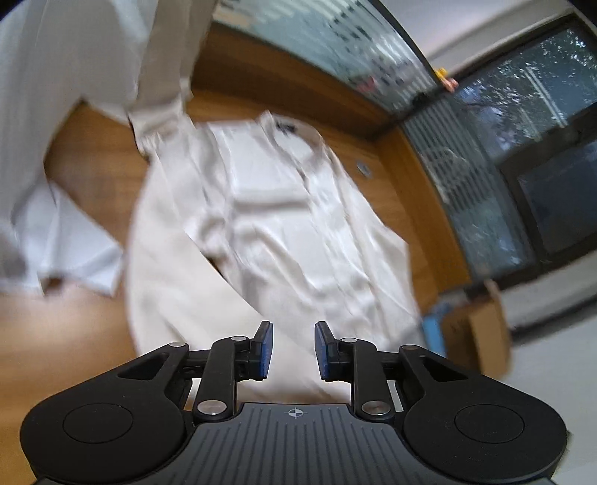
Give me the direct distance from the wood-grain worktop at [86, 347] to point [253, 138]. Tell me briefly.
Somewhere around 37.8cm.

For my depth test, please say which of point [253, 138] and the wood-grain worktop at [86, 347] is the farther object. Tell me briefly.
Point [253, 138], I'd say.

Can you tell how far point [370, 147] is from the camera? Tell me briefly.
Roughly 79.5cm from the viewpoint.

Distance of point [369, 184] relative to point [155, 75]? Tell me briefly.
54.2cm

Distance, point [75, 224] to point [268, 270]? Tell me briefly.
Estimated: 22.9cm.

